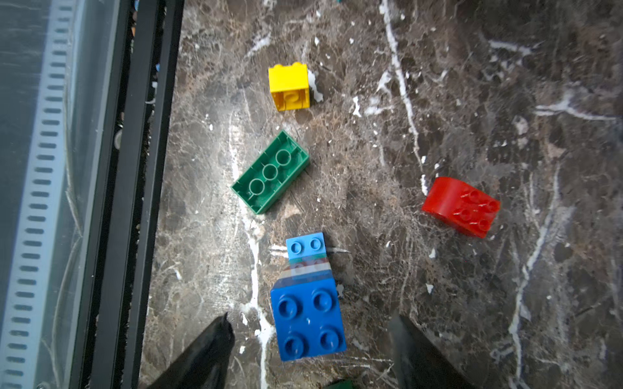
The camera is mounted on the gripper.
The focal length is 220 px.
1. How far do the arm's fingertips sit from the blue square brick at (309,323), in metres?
0.007m
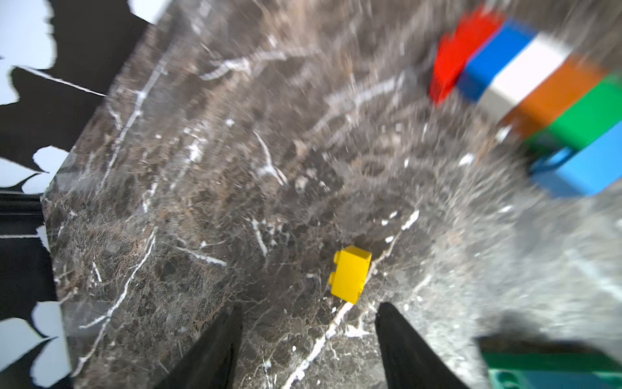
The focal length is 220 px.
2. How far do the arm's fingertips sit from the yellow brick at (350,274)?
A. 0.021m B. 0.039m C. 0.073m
C
